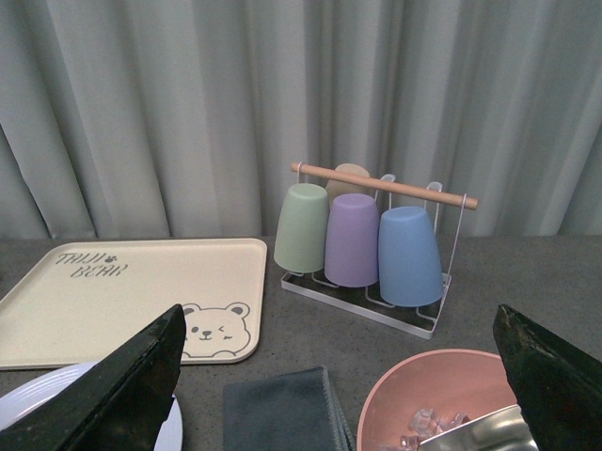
what is distance of the surface at <209, 396> to the camera
A: 16.4 inches
B: 29.3 inches
C: 9.1 inches
A
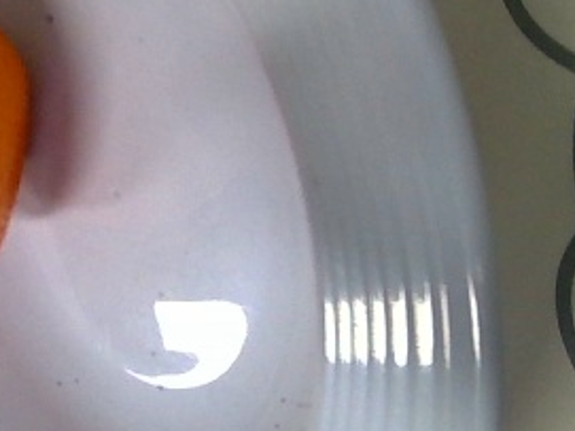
what is distance of the surface at <397, 311> to the camera
A: 8.4 inches
B: 4.2 inches
B
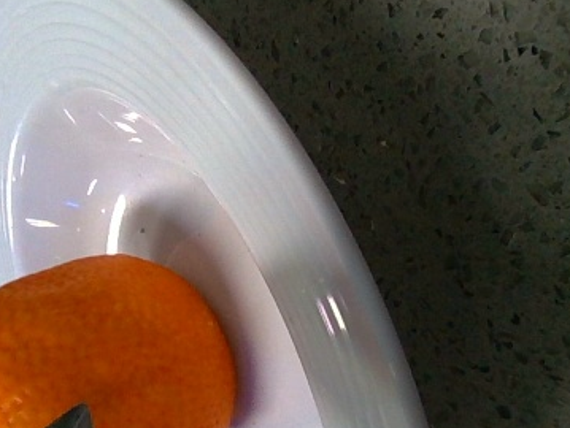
what is distance of the surface at <229, 306> to the camera
A: 2.5 inches
B: 4.1 inches
C: 6.7 inches
C
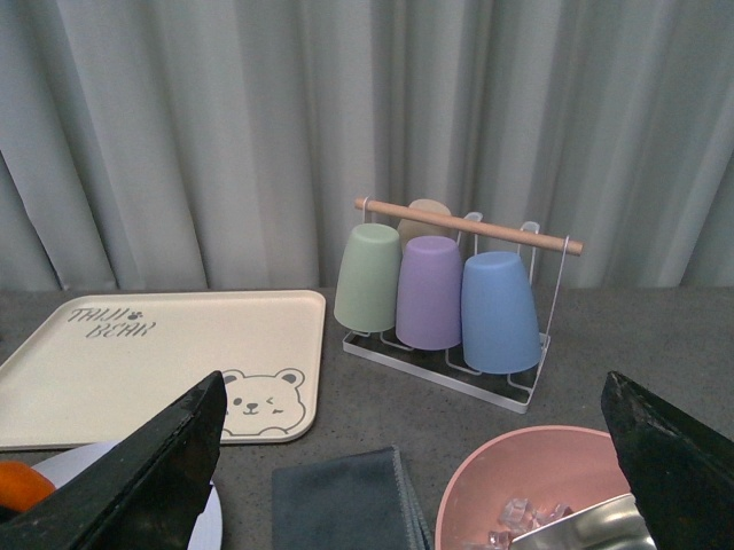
what is distance of the surface at <460, 452> to the camera
A: 17.3 inches
B: 35.0 inches
C: 8.5 inches
D: 4.2 inches
A
